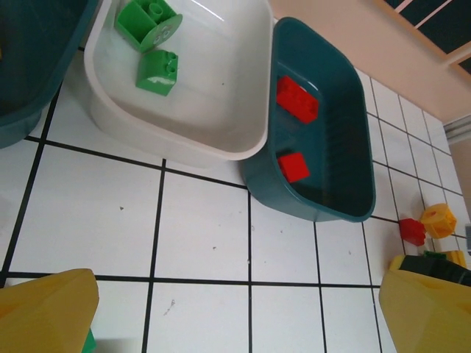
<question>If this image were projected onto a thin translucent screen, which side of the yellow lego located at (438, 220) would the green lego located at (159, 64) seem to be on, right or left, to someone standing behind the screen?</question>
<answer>right</answer>
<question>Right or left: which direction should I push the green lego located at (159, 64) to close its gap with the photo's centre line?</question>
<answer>right</answer>
